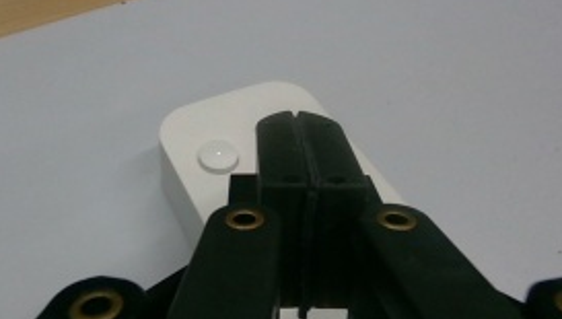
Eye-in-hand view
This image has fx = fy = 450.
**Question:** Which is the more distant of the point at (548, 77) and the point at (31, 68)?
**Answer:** The point at (548, 77).

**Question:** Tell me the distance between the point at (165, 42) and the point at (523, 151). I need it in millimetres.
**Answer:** About 200 mm.

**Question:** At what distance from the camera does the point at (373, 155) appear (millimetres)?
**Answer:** About 216 mm.

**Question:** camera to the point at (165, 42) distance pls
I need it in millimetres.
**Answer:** About 255 mm.

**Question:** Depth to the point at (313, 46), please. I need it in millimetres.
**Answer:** About 268 mm.

